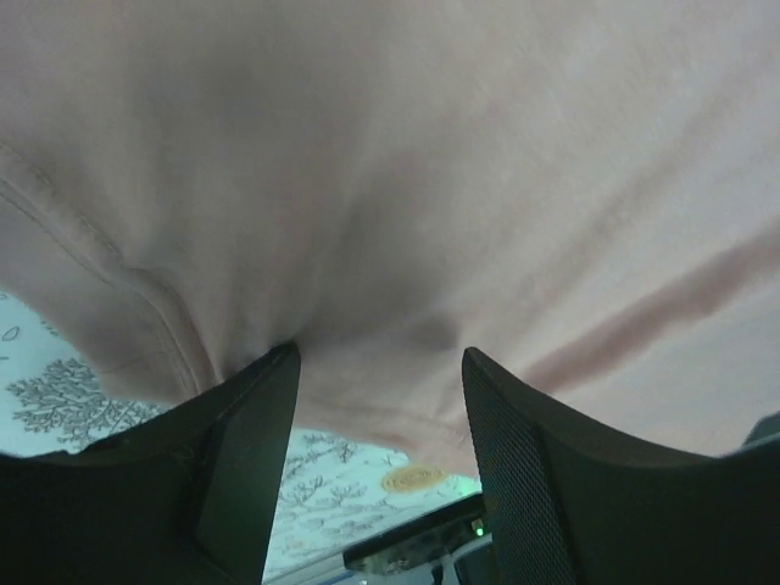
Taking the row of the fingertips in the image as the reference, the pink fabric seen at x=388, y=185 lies above it.
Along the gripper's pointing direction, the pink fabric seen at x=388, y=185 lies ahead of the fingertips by 1.0cm.
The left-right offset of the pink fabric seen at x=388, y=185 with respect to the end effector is 0.3cm to the right.
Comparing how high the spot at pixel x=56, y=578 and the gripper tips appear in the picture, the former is lower.
